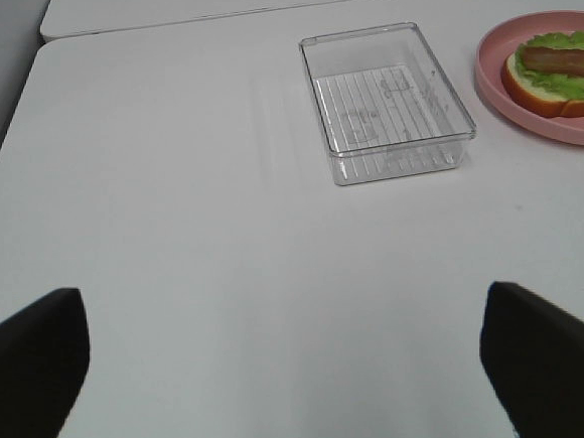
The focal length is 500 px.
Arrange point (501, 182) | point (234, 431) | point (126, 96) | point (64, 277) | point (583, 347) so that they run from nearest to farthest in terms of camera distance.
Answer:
point (583, 347)
point (234, 431)
point (64, 277)
point (501, 182)
point (126, 96)

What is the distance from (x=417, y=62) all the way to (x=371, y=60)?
0.058 meters

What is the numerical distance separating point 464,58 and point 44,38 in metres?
0.566

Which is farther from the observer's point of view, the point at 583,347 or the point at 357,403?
the point at 357,403

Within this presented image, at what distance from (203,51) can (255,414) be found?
1.493ft

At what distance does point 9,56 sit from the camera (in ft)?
2.055

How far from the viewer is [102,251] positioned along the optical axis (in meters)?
0.444

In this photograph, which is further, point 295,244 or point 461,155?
point 461,155

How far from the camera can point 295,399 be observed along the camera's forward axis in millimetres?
354

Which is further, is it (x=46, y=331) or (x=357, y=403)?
(x=357, y=403)

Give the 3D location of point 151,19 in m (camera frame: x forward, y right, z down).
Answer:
(0.685, -0.198, -0.281)

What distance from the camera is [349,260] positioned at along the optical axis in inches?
16.63

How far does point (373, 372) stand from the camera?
0.363m

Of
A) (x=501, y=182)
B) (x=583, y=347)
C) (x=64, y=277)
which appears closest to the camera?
(x=583, y=347)

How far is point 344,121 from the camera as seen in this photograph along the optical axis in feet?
1.741

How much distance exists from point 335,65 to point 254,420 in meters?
0.397

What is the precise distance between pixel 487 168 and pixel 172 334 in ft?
1.058

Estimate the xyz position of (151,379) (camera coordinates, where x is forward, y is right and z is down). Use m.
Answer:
(0.370, -0.102, 0.116)

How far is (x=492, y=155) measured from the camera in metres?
0.486

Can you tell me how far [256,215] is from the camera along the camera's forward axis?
1.502ft

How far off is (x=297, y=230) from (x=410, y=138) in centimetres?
16.1

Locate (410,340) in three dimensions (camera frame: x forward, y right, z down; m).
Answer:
(0.375, 0.087, 0.089)

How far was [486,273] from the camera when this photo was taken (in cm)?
40.7
